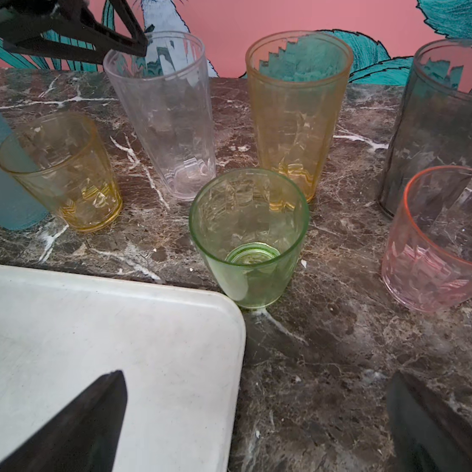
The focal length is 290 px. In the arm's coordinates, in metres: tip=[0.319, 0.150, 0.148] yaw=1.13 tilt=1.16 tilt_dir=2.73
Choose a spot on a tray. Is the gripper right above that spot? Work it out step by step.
Tray: pixel (21, 335)
Going straight down, the gripper lands at: (265, 437)
Error right in the image ≈ -0.209 m
Error up in the image ≈ 0.071 m
Image right, in the arm's axes = (cos(yaw), sin(yaw)) = (cos(1.13), sin(1.13)) = (0.427, 0.904)
Image up, in the arm's axes = (-sin(yaw), cos(yaw)) = (-0.904, 0.427)
Move = error right × image right + error up × image up = -0.209 × (0.427, 0.904) + 0.071 × (-0.904, 0.427) = (-0.153, -0.159) m
Goal = tip + move = (0.319, 0.150) + (-0.153, -0.159) = (0.166, -0.009) m
Distance to move = √((-0.153)² + (-0.159)²) = 0.221 m
Lined up (within 0.02 m)? 0.221 ≥ 0.02, so no
